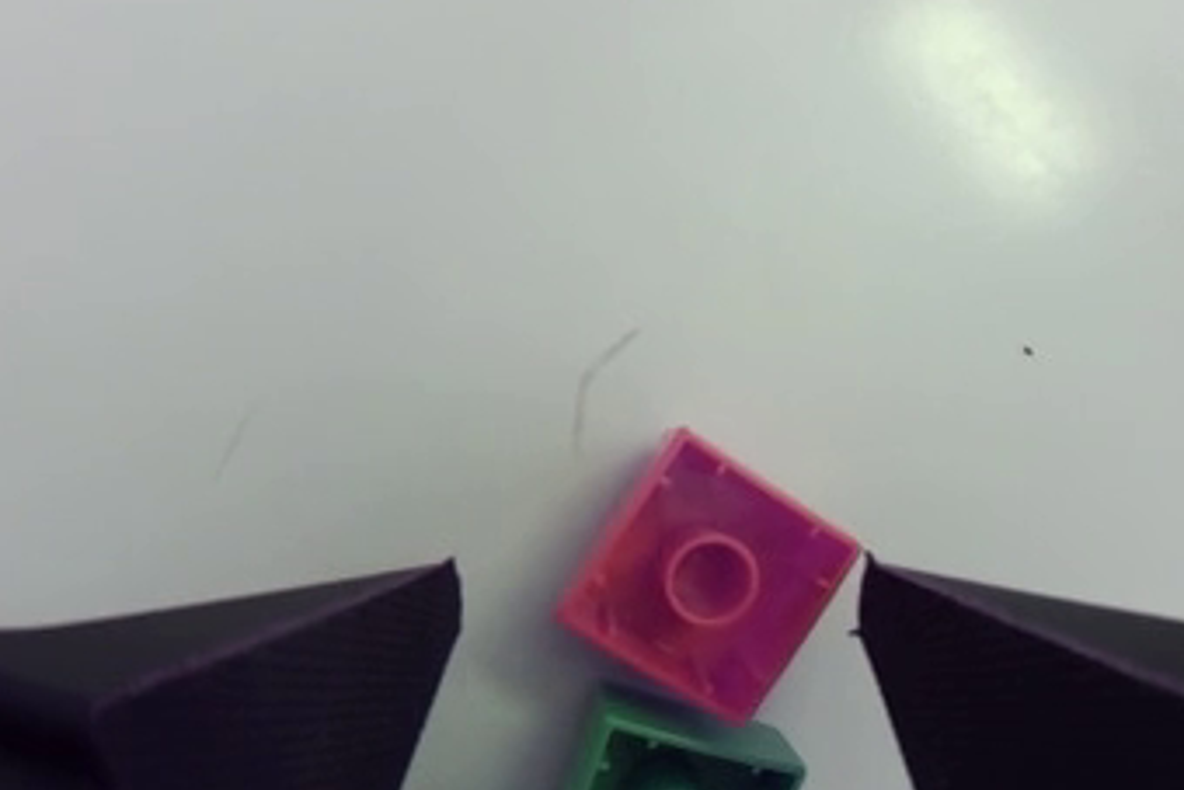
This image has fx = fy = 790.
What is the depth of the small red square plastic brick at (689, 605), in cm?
11.0
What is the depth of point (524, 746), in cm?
12.3
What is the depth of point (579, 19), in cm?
13.4
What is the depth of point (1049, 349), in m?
0.137
